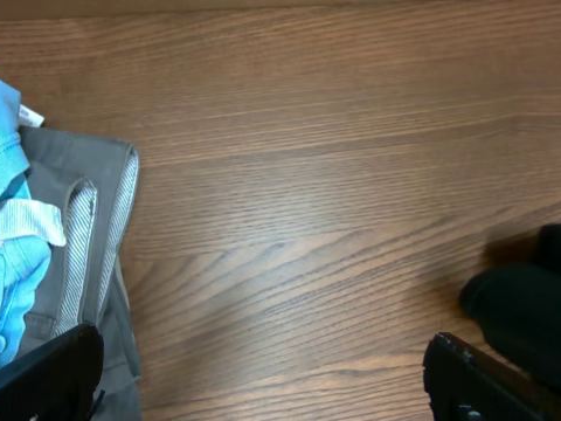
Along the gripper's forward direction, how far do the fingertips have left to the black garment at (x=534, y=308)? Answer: Approx. 16 centimeters.
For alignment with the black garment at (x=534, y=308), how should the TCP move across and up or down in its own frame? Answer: Go 21 centimeters to the right and 12 centimeters down.
